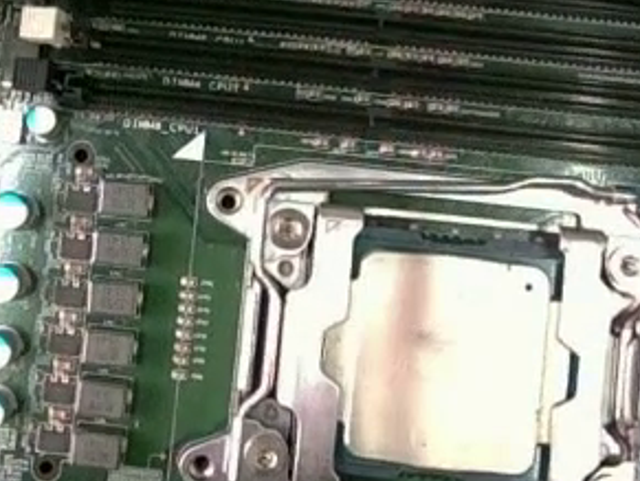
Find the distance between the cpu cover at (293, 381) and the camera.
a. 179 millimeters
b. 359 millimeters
a.
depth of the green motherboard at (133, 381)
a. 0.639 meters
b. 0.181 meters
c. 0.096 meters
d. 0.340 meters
b.
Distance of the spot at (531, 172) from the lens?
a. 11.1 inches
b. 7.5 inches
b.
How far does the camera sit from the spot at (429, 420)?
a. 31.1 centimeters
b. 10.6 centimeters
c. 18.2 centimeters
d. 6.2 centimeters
c.
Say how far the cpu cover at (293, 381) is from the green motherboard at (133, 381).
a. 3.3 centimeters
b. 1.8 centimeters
a.
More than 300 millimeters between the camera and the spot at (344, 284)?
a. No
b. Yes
a.
